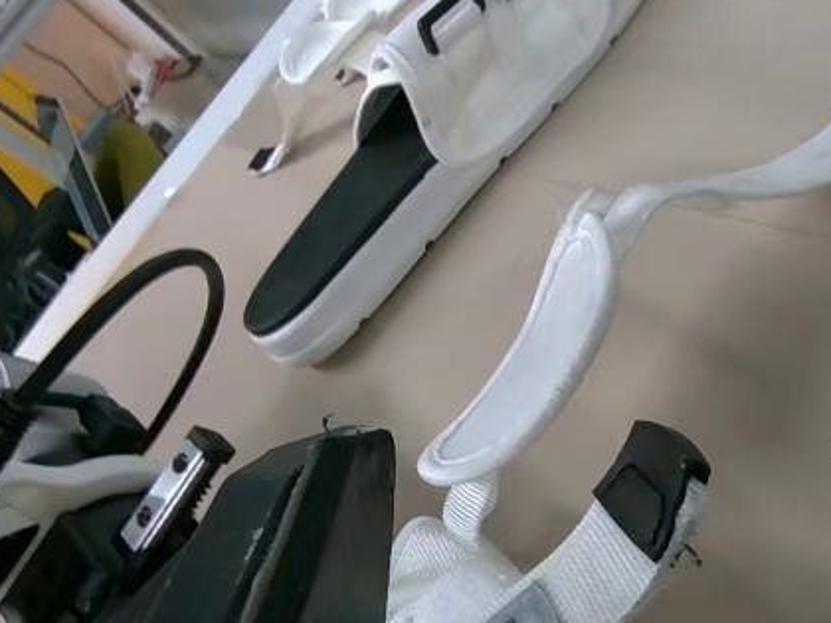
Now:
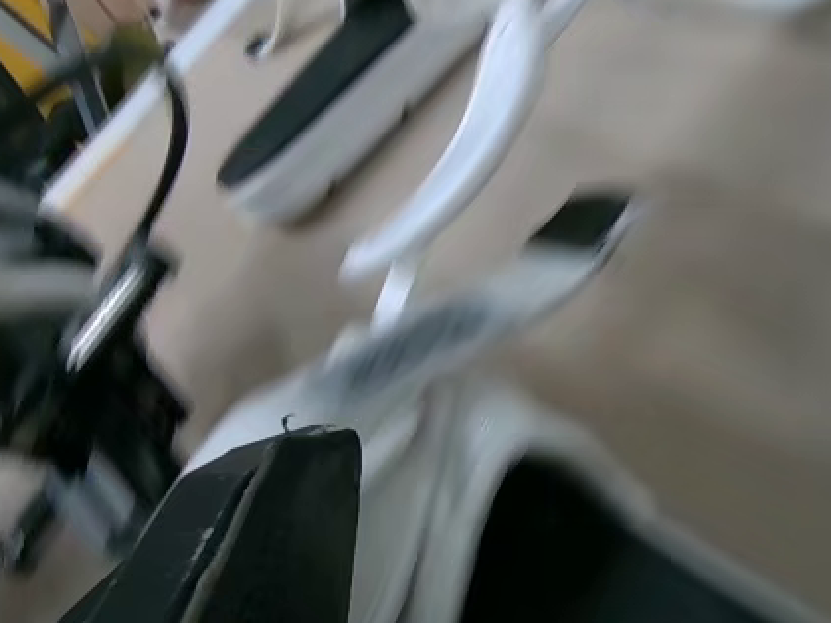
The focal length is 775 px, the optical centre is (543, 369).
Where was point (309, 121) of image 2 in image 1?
[336, 264]
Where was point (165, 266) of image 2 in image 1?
[221, 458]
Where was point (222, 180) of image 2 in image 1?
[251, 328]
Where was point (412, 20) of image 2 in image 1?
[431, 163]
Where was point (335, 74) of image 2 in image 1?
[356, 213]
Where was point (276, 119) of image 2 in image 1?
[299, 258]
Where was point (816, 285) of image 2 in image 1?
out of view
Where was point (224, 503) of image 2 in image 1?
on the gripper
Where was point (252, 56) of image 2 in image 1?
[257, 170]
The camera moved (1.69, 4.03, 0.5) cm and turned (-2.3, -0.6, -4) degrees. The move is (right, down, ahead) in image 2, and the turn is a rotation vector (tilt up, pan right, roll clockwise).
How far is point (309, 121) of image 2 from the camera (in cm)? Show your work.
In image 1: (336, 264)
Lens distortion: small
With the camera's turn undone = (336, 264) rotated by (2.3, 0.6, 4) degrees = (352, 218)
Disparity in y = 218 - 121 = 97 px
Pixels from centre = 218 - 369 = -151 px
Depth = (focal length * move down - pixels from centre * move ahead) / disparity = (775 * 4.03 - (-151) * 0.5) / 97 = (3123.25 - (-75.5)) / 97 = 3198.75 / 97 = 33.0 cm
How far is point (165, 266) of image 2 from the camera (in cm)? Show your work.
In image 1: (221, 458)
Lens distortion: small
With the camera's turn undone = (221, 458) rotated by (2.3, 0.6, 4) degrees = (227, 404)
Disparity in y = 404 - 266 = 138 px
Pixels from centre = 404 - 369 = 35 px
Depth = (focal length * move down - pixels from centre * move ahead) / disparity = (775 * 4.03 - 35 * 0.5) / 138 = (3123.25 - 17.5) / 138 = 3105.75 / 138 = 22.5 cm
